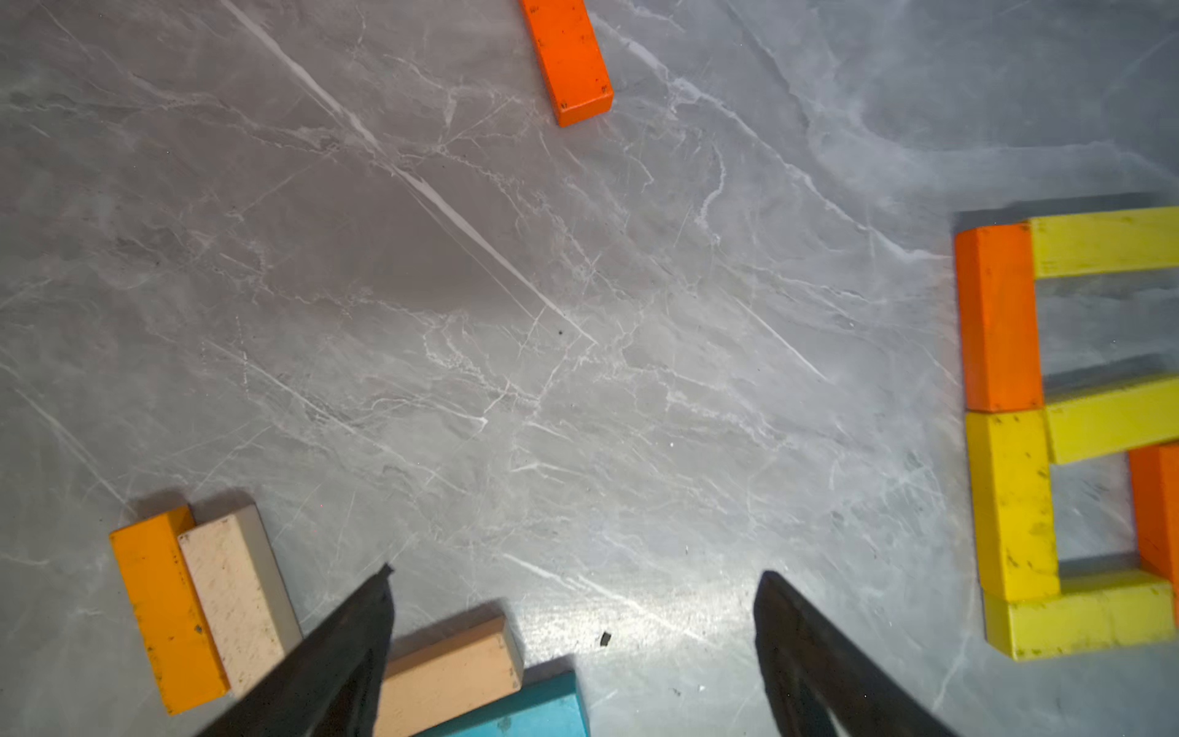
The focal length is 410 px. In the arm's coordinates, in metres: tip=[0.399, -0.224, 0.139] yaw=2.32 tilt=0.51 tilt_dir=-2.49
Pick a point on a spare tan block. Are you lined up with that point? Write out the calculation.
Spare tan block: pixel (446, 675)
Where the gripper would land: (564, 474)
Offset right in the picture ≈ -0.058 m
Offset up in the picture ≈ -0.089 m
Picture right, in the arm's axes = (cos(yaw), sin(yaw)) = (cos(2.32), sin(2.32)) = (-0.681, 0.732)
Picture up, in the arm's axes = (-sin(yaw), cos(yaw)) = (-0.732, -0.681)
Move = offset right · picture right + offset up · picture up = -0.058 · (-0.681, 0.732) + (-0.089) · (-0.732, -0.681) = (0.105, 0.018) m
Target = tip + move = (0.399, -0.224) + (0.105, 0.018) = (0.504, -0.206) m
Distance to move = √(0.105² + 0.018²) = 0.107 m
Lined up (within 0.02 m)? 0.107 ≥ 0.02, so no
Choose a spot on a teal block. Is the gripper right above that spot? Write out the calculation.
Teal block: pixel (529, 707)
Where the gripper would land: (564, 474)
Offset right in the picture ≈ -0.017 m
Offset up in the picture ≈ -0.104 m
Picture right, in the arm's axes = (cos(yaw), sin(yaw)) = (cos(2.32), sin(2.32)) = (-0.681, 0.732)
Picture up, in the arm's axes = (-sin(yaw), cos(yaw)) = (-0.732, -0.681)
Move = offset right · picture right + offset up · picture up = -0.017 · (-0.681, 0.732) + (-0.104) · (-0.732, -0.681) = (0.088, 0.058) m
Target = tip + move = (0.399, -0.224) + (0.088, 0.058) = (0.487, -0.166) m
Distance to move = √(0.088² + 0.058²) = 0.105 m
Lined up (within 0.02 m)? 0.105 ≥ 0.02, so no
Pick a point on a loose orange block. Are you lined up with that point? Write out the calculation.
Loose orange block: pixel (568, 57)
Where the gripper would land: (564, 474)
Offset right in the picture ≈ 0.001 m
Offset up in the picture ≈ 0.197 m
Picture right, in the arm's axes = (cos(yaw), sin(yaw)) = (cos(2.32), sin(2.32)) = (-0.681, 0.732)
Picture up, in the arm's axes = (-sin(yaw), cos(yaw)) = (-0.732, -0.681)
Move = offset right · picture right + offset up · picture up = 0.001 · (-0.681, 0.732) + 0.197 · (-0.732, -0.681) = (-0.145, -0.133) m
Target = tip + move = (0.399, -0.224) + (-0.145, -0.133) = (0.254, -0.357) m
Distance to move = √((-0.145)² + (-0.133)²) = 0.197 m
Lined up (within 0.02 m)? 0.197 ≥ 0.02, so no
